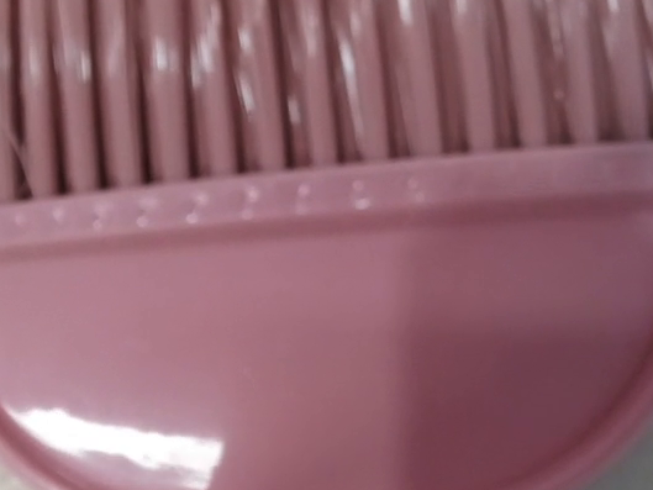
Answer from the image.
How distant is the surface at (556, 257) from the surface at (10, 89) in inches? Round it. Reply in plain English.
Somewhere around 3 inches.

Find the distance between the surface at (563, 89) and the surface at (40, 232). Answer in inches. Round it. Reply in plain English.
That's roughly 3 inches.

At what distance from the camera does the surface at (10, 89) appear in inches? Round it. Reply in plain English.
Roughly 3 inches.

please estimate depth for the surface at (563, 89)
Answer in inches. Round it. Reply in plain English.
Looks like 3 inches.

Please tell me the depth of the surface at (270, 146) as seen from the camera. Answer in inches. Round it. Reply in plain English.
Around 3 inches.

